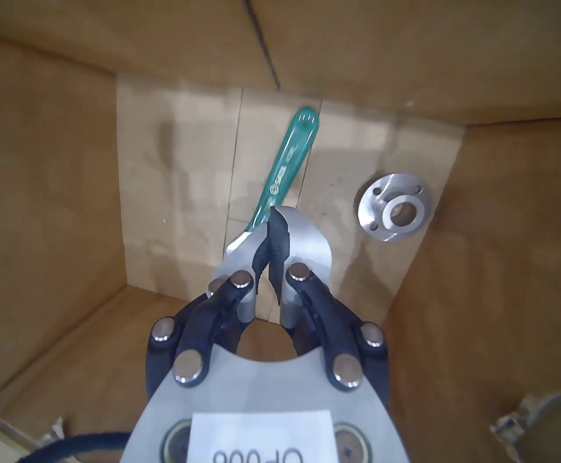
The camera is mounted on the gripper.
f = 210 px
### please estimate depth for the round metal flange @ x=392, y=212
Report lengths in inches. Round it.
about 6 in

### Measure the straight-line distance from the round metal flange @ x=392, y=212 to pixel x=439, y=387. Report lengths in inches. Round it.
about 5 in

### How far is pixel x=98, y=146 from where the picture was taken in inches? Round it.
about 7 in

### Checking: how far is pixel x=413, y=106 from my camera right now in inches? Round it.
about 5 in

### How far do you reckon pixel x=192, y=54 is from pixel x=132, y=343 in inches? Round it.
about 9 in

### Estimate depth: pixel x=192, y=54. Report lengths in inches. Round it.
about 4 in

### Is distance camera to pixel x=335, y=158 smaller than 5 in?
no

